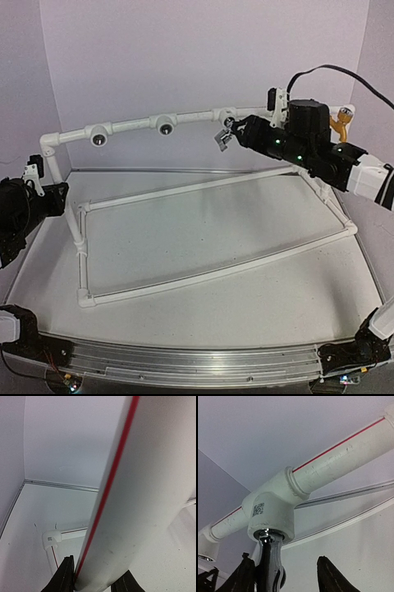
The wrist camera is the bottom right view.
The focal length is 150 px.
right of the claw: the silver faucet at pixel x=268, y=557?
No.
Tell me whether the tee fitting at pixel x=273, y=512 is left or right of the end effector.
Left.
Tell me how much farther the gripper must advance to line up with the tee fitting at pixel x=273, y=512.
Around 3.4 cm.
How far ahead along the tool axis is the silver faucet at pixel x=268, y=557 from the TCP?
Around 0.7 cm.
